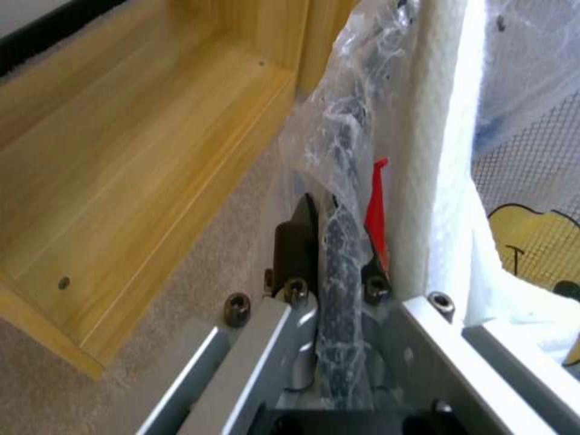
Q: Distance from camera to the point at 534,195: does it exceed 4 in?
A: yes
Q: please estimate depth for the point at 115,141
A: about 0.495 m
